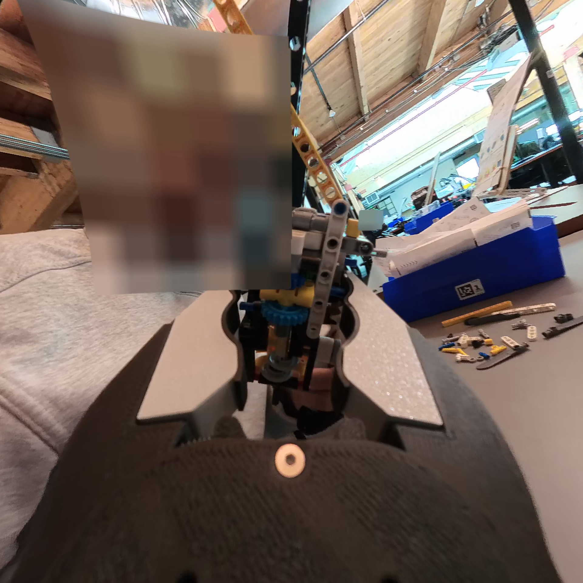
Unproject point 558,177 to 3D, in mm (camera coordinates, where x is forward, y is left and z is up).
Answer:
(3214, -3505, 1494)

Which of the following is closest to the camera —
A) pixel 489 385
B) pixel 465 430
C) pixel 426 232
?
pixel 465 430

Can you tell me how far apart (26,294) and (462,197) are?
6347mm

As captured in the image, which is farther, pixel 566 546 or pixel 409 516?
pixel 566 546

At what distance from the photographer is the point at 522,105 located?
491.9 cm

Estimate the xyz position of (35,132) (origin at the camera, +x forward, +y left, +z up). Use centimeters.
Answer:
(244.5, 255.4, 158.9)

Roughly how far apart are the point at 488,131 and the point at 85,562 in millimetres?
1605

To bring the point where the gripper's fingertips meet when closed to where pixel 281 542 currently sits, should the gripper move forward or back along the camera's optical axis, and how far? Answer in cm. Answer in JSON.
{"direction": "back", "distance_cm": 11.3}

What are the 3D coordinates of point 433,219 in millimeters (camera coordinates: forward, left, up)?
(1727, -1004, 507)

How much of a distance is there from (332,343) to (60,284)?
0.240 m

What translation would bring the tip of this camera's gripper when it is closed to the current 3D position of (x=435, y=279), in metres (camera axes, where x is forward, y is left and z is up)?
(0.319, -0.277, 0.008)

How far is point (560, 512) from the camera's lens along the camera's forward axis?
15.6 centimetres

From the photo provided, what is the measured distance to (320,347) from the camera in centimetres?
13.5

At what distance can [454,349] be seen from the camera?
354mm

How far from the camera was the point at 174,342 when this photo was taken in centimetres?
8.3

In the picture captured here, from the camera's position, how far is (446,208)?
1.738 meters

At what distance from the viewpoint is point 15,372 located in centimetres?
15.4

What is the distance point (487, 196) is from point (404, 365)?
1326mm

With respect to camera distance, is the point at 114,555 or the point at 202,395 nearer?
the point at 114,555

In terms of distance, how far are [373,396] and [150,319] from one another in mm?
255

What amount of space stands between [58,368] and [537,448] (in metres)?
0.367

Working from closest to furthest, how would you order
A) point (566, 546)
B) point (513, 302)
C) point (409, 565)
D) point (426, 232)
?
point (409, 565) → point (566, 546) → point (513, 302) → point (426, 232)

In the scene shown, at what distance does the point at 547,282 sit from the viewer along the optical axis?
41.3 cm

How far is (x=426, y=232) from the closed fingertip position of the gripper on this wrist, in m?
0.609

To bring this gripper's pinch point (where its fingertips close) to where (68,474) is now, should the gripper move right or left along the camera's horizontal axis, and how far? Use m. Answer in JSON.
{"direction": "left", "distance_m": 0.046}

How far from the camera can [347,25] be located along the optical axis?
9.911 feet
